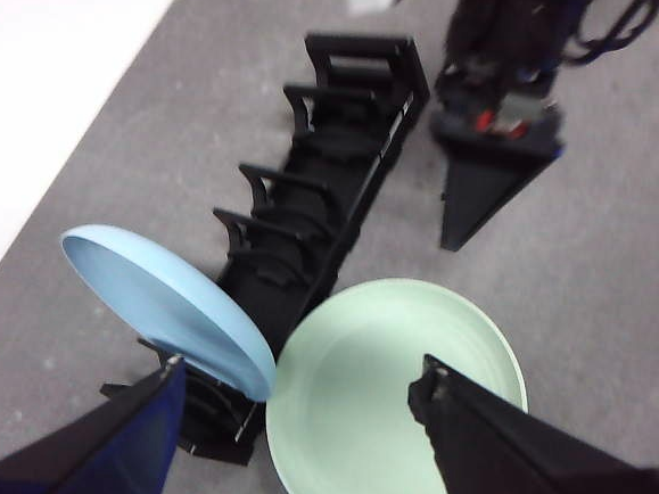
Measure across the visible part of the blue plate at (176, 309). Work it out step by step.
Physical size ≈ 17.5 cm
Opposite edges: (67, 232), (274, 375)
Size in pixels = sqrt((274 - 67)^2 + (375 - 232)^2) = 252 px
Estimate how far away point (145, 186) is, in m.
0.65
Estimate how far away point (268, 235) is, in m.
0.51
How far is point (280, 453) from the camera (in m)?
0.43
